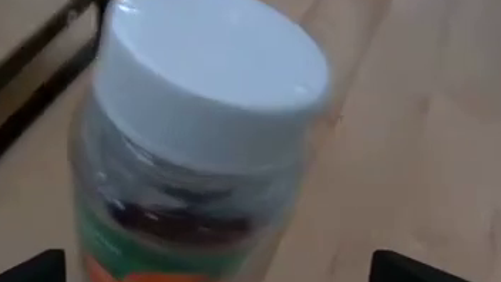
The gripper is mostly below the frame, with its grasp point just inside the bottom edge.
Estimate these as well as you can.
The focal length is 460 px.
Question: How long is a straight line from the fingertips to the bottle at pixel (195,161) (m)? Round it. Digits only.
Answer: 0.03

